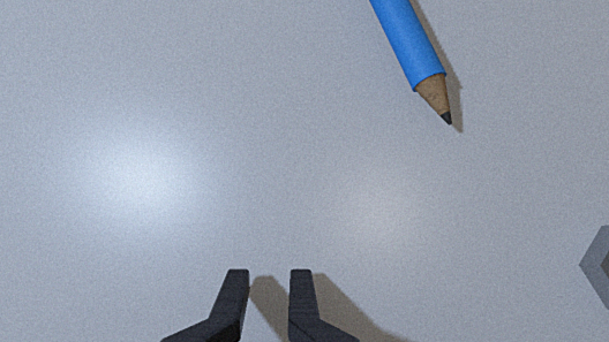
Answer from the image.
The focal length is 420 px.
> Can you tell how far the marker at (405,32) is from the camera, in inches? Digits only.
5.7
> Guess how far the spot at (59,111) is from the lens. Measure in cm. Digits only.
17.7
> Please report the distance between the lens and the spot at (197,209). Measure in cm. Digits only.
15.8
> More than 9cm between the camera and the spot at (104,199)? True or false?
True.
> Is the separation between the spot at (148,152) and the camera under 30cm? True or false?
True.
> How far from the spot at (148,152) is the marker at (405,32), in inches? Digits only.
4.2
